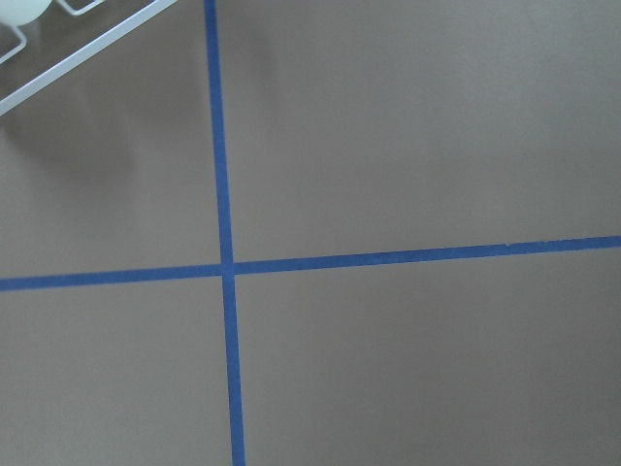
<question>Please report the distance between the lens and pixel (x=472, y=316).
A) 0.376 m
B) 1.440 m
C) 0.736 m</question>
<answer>A</answer>
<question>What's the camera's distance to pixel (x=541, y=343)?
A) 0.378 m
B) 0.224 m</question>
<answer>A</answer>
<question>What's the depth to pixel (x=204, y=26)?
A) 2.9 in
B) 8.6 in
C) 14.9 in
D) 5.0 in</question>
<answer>C</answer>
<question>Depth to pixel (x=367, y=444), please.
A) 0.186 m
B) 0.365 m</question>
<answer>B</answer>
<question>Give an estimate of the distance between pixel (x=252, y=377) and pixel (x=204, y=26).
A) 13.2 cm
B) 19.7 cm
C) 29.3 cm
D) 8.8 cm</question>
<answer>C</answer>
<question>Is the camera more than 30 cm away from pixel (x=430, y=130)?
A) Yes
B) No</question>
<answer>A</answer>
